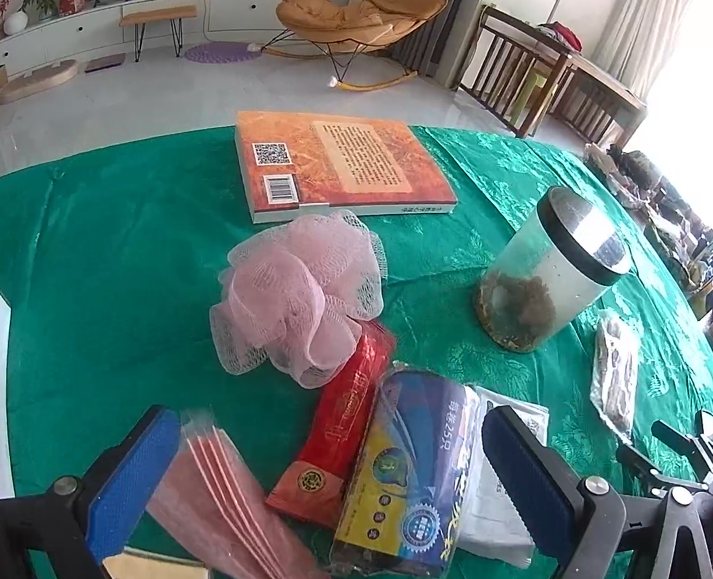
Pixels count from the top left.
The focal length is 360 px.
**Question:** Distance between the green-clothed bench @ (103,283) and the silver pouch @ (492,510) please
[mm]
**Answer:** 310 millimeters.

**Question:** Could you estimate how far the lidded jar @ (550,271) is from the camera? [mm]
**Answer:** 218 millimeters.

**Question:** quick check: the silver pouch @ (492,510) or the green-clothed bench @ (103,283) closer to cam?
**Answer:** The silver pouch.

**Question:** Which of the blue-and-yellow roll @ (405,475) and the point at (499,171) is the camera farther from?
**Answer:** The point at (499,171).

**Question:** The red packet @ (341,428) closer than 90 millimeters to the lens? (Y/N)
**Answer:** N.

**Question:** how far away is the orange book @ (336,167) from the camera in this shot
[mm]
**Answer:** 320 millimeters.

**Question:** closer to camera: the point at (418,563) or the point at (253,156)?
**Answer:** The point at (418,563).

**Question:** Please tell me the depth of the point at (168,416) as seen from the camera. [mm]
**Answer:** 94 millimeters.

